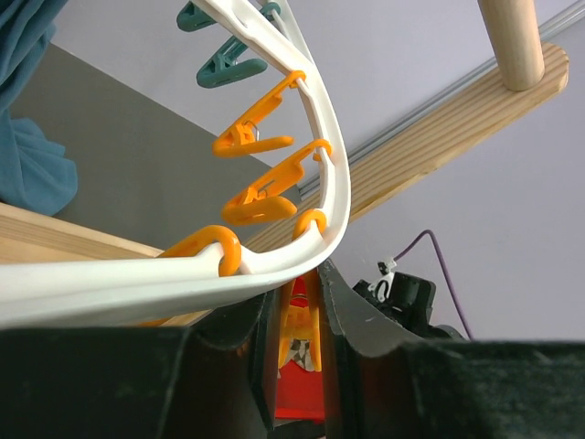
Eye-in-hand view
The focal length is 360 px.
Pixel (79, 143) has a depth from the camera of 23.6 in.
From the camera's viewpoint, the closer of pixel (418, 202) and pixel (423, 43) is pixel (423, 43).
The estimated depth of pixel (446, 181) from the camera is 37.7 in.
